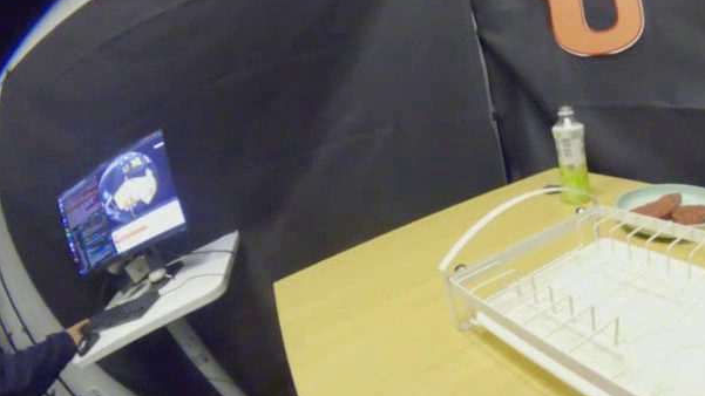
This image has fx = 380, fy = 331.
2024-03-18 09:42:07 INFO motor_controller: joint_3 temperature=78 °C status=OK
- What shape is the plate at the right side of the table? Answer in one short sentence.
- The plate is round.
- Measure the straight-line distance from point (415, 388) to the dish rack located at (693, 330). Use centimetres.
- ~27.8 centimetres.
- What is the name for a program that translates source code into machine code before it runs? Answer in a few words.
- A compiler
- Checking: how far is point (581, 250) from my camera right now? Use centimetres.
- ~42.0 centimetres.
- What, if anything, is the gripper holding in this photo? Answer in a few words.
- Nothing that can be seen
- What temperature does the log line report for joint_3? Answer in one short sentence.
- The log reports a temperature of 78 °C for joint_3.
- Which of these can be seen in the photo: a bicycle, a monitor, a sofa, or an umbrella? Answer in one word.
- Monitor
